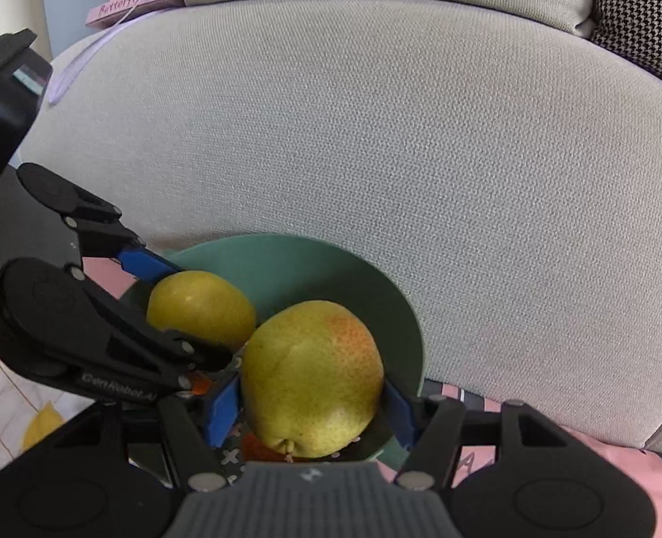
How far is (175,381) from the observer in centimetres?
12.7

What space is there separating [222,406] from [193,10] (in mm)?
367

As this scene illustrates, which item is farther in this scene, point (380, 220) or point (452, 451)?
point (380, 220)

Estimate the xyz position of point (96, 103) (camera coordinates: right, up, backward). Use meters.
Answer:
(-0.260, 0.194, -0.307)

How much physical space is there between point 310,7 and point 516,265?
246 millimetres

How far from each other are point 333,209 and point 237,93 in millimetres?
123

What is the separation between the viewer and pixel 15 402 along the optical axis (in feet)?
0.677

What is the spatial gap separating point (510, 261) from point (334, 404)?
168mm

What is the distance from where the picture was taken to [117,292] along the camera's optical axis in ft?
1.067

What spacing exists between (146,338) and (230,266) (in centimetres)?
14.4

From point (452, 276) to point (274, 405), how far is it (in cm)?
16.7

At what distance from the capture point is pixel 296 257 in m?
0.267

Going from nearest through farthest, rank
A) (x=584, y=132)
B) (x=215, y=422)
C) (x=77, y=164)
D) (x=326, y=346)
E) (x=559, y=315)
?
(x=215, y=422) < (x=326, y=346) < (x=584, y=132) < (x=559, y=315) < (x=77, y=164)

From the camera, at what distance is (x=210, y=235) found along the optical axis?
297 mm

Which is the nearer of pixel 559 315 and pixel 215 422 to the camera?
pixel 215 422

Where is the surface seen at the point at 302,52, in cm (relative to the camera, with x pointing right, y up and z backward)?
(-1.9, 16.1, -22.8)

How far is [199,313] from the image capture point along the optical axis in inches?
6.70

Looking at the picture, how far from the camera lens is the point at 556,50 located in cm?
17.8

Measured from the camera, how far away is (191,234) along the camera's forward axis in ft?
0.999

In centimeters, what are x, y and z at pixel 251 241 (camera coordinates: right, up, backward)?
(-6.0, 2.1, -26.4)

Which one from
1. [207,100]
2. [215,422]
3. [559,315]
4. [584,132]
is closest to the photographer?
[215,422]

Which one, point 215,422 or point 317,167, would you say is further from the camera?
point 317,167

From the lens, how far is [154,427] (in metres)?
0.079
